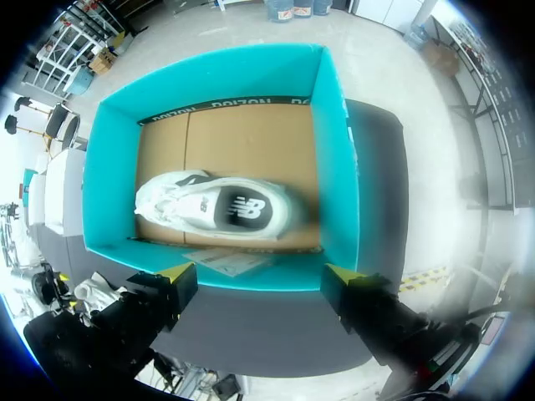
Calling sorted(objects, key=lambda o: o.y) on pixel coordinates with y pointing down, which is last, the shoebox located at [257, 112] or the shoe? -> the shoe
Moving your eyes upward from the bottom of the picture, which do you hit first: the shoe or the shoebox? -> the shoe
